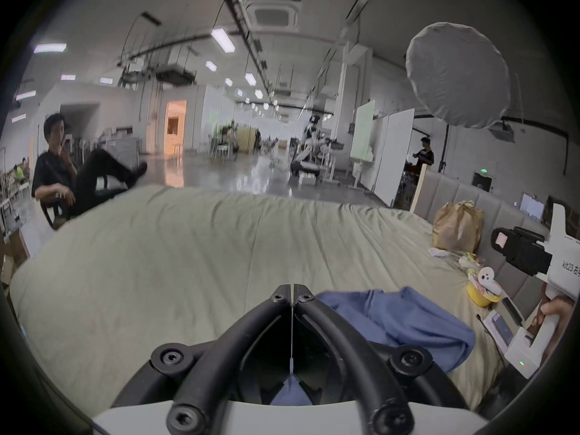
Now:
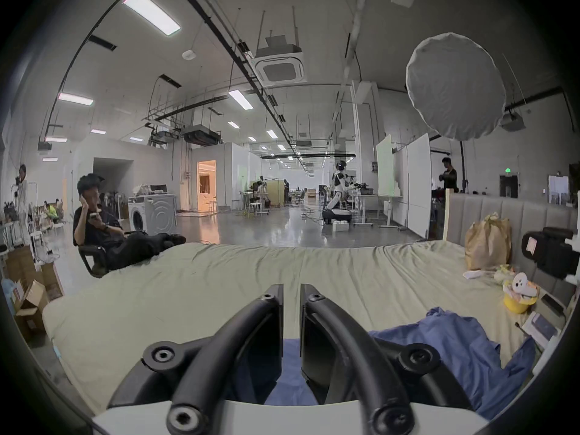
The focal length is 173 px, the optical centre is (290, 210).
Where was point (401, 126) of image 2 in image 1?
[386, 97]
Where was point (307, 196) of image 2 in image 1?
[278, 146]
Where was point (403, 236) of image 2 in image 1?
[368, 200]
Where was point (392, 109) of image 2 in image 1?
[383, 78]
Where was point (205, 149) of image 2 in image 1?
[176, 89]
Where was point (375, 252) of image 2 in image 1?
[340, 209]
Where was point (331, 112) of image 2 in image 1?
[317, 66]
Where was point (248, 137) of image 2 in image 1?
[224, 80]
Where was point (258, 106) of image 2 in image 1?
[241, 49]
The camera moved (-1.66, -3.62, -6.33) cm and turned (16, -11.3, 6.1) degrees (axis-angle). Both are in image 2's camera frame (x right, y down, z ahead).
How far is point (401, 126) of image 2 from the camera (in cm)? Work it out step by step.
In image 1: (386, 97)
Lens distortion: too large to triangulate
Depth by eye ≈ 543.7 cm
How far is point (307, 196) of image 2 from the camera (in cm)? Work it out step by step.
In image 1: (278, 146)
Lens distortion: small
Corrected for the turn = (278, 146) rotated by (-16, 11.3, -6.1) degrees = (308, 197)
Shift in x = 308 − 307 = 1 px, too small to triangulate
Depth by eye ≈ 713.4 cm
